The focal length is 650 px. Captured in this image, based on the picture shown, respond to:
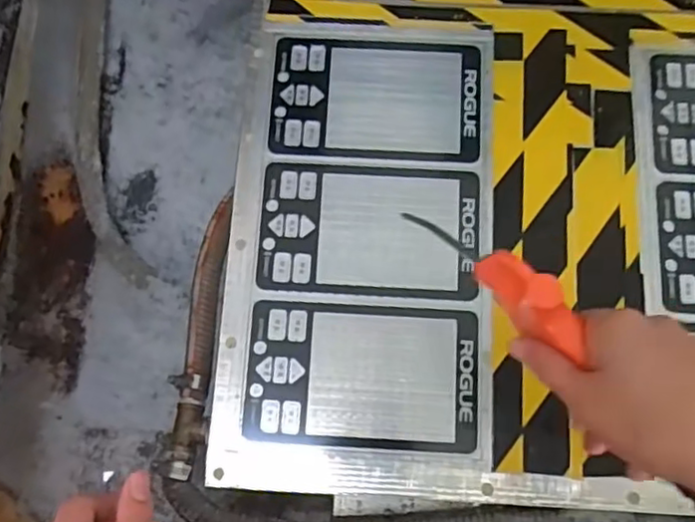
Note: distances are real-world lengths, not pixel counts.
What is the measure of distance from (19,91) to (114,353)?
13.00 inches

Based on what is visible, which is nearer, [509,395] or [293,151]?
[509,395]

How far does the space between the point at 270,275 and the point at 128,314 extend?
26.1 cm

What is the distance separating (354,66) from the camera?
60.3 cm

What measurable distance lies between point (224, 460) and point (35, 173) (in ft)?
1.509

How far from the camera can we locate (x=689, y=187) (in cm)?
57.2

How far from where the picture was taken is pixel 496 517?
52.9cm

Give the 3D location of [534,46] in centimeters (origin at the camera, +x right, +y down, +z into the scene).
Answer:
(17.3, -19.9, 60.4)

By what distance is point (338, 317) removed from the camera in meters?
0.553

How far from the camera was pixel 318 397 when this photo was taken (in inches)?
21.04

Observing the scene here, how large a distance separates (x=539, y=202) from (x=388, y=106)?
16.1 centimetres

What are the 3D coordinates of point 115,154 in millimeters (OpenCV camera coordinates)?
(-284, -130, 796)

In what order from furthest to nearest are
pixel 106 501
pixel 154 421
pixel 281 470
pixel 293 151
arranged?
1. pixel 154 421
2. pixel 293 151
3. pixel 281 470
4. pixel 106 501

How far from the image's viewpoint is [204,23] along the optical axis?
0.844 m

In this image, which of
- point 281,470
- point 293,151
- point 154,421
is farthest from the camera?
point 154,421

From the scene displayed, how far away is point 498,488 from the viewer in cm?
51.9

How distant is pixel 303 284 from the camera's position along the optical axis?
0.558 metres

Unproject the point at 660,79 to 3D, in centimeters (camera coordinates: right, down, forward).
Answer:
(28.8, -16.7, 60.0)

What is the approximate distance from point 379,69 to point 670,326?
372mm

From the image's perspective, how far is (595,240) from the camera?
1.853 ft

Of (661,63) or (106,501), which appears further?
(661,63)

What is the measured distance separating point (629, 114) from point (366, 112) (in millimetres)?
240

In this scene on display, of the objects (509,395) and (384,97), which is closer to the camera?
(509,395)
